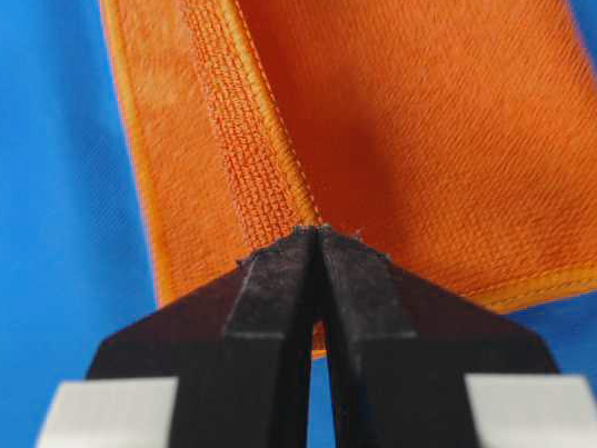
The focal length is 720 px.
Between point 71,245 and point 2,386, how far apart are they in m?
0.050

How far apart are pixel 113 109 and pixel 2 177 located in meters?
0.048

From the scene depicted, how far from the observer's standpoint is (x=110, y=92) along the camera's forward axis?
0.776 ft

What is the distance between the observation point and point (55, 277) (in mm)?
235

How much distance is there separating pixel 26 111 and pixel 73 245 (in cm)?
5.2

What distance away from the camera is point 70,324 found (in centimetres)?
23.0

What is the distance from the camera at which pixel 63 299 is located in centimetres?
23.3

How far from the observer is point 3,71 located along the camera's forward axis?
0.828 feet

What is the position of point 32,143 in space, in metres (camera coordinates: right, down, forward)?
(-0.090, -0.027, 0.247)

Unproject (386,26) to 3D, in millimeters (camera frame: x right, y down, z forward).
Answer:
(24, -54, 196)

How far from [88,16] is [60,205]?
63 mm

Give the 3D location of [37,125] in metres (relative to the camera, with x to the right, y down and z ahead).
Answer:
(-0.089, -0.034, 0.247)

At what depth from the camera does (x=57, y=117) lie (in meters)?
0.242

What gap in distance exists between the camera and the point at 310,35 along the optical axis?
7.78 inches

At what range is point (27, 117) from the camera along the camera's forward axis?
0.249m

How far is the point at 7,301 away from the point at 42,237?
0.024 metres

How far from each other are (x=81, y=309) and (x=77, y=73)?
0.255 feet

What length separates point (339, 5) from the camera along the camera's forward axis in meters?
0.198
